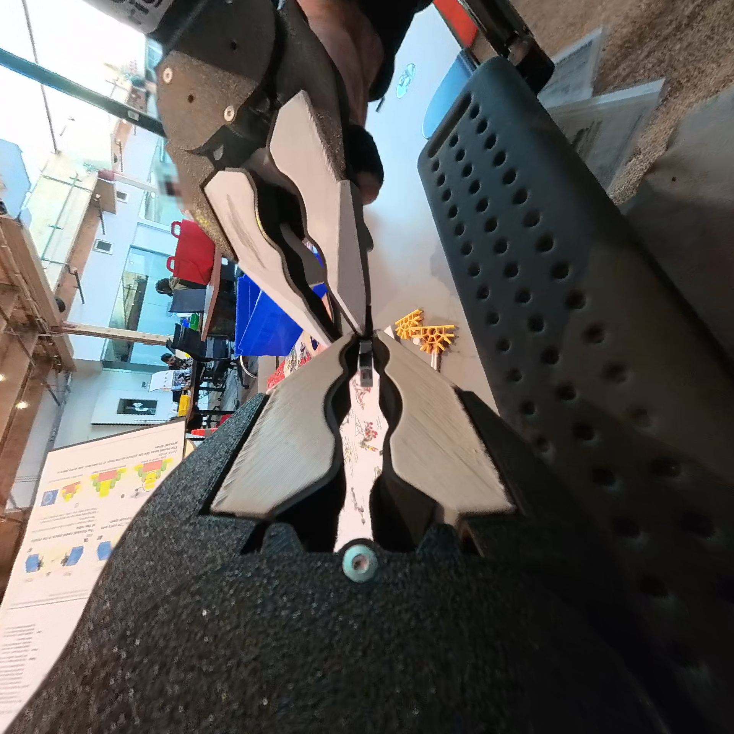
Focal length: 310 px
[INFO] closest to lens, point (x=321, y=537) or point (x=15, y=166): point (x=321, y=537)
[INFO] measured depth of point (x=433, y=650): 1.7 inches
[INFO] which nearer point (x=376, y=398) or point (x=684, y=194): point (x=684, y=194)
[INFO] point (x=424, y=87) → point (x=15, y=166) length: 198.0 inches
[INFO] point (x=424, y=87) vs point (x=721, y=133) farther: point (x=424, y=87)
